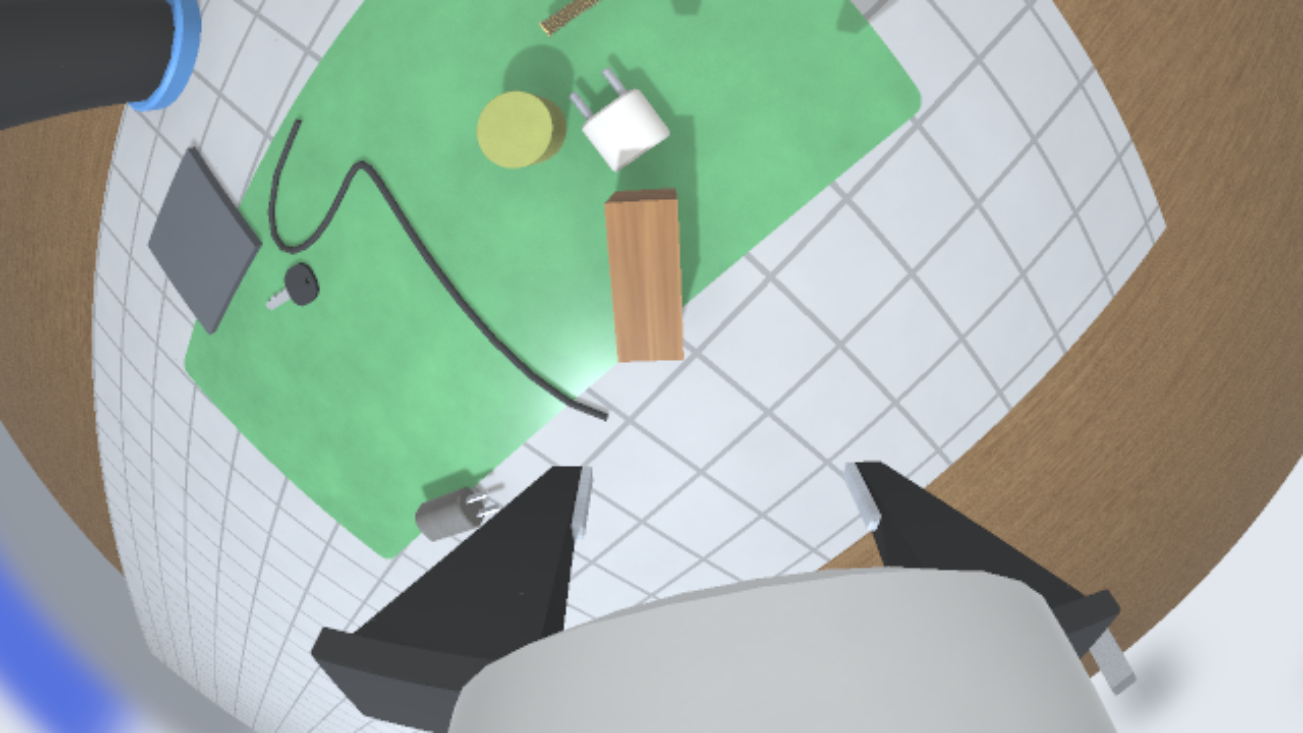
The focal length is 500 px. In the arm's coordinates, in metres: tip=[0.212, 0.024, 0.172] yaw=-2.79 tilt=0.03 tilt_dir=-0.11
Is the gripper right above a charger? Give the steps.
Charger: at (621, 125)
Spot straight below the gripper: (692, 277)
Offset right in the image ≈ -0.033 m
Offset up in the image ≈ 0.076 m
Image right, in the arm's axes = (cos(yaw), sin(yaw)) = (cos(-2.79), sin(-2.79)) = (-0.939, -0.344)
Image up, in the arm's axes = (-sin(yaw), cos(yaw)) = (0.344, -0.939)
Move = offset right × image right + offset up × image up = -0.033 × (-0.939, -0.344) + 0.076 × (0.344, -0.939) = (0.057, -0.060) m
New position = tip + move = (0.212, 0.024) + (0.057, -0.060) = (0.269, -0.036) m
Distance to move = √(0.057² + (-0.060)²) = 0.083 m
Lined up (within 0.02 m)? 0.083 ≥ 0.02, so no
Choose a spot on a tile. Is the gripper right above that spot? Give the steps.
Tile: at (202, 241)
Spot straight below the gripper: (692, 277)
Offset right in the image ≈ -0.326 m
Offset up in the image ≈ 0.044 m
Image right, in the arm's axes = (cos(yaw), sin(yaw)) = (cos(-2.79), sin(-2.79)) = (-0.939, -0.344)
Image up, in the arm's axes = (-sin(yaw), cos(yaw)) = (0.344, -0.939)
Move = offset right × image right + offset up × image up = -0.326 × (-0.939, -0.344) + 0.044 × (0.344, -0.939) = (0.321, 0.071) m
New position = tip + move = (0.212, 0.024) + (0.321, 0.071) = (0.533, 0.095) m
Distance to move = √(0.321² + 0.071²) = 0.329 m
Lined up (within 0.02 m)? 0.329 ≥ 0.02, so no
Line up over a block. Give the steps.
Block: at (646, 273)
Spot straight below the gripper: (692, 277)
Offset right in the image ≈ -0.021 m
Offset up in the image ≈ 0.014 m
Image right, in the arm's axes = (cos(yaw), sin(yaw)) = (cos(-2.79), sin(-2.79)) = (-0.939, -0.344)
Image up, in the arm's axes = (-sin(yaw), cos(yaw)) = (0.344, -0.939)
Move = offset right × image right + offset up × image up = -0.021 × (-0.939, -0.344) + 0.014 × (0.344, -0.939) = (0.025, -0.006) m
New position = tip + move = (0.212, 0.024) + (0.025, -0.006) = (0.237, 0.018) m
Distance to move = √(0.025² + (-0.006)²) = 0.026 m
Lined up before moving (within 0.02 m)? 0.026 ≥ 0.02, so no
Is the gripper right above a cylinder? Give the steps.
Cylinder: at (520, 129)
Spot straight below the gripper: (692, 277)
Offset right in the image ≈ -0.075 m
Offset up in the image ≈ 0.077 m
Image right, in the arm's axes = (cos(yaw), sin(yaw)) = (cos(-2.79), sin(-2.79)) = (-0.939, -0.344)
Image up, in the arm's axes = (-sin(yaw), cos(yaw)) = (0.344, -0.939)
Move = offset right × image right + offset up × image up = -0.075 × (-0.939, -0.344) + 0.077 × (0.344, -0.939) = (0.097, -0.047) m
New position = tip + move = (0.212, 0.024) + (0.097, -0.047) = (0.309, -0.023) m
Distance to move = √(0.097² + (-0.047)²) = 0.108 m
Lined up (within 0.02 m)? 0.108 ≥ 0.02, so no
